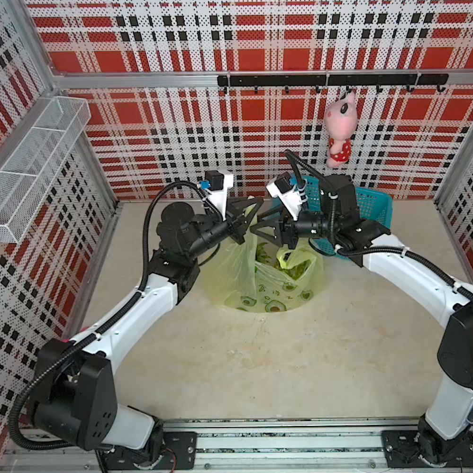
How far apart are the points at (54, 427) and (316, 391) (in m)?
0.56
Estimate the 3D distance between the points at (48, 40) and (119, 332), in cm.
78.6
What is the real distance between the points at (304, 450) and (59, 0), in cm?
114.8
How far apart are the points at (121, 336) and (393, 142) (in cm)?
98.2
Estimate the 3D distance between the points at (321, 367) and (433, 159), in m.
0.77
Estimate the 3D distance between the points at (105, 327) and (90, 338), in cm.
2.3
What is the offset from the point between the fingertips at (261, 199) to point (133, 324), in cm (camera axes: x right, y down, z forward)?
-18.4, 20.4, -23.3
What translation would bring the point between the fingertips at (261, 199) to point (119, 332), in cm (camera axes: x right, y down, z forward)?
-19.6, 20.9, -25.4
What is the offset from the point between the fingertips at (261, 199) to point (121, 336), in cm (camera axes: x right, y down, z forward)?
-19.3, 21.4, -25.8
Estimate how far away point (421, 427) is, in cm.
67.9
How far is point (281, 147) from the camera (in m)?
1.13
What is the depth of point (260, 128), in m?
1.07
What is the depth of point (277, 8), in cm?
79.9
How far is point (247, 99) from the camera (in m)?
0.99
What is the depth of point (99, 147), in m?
1.10
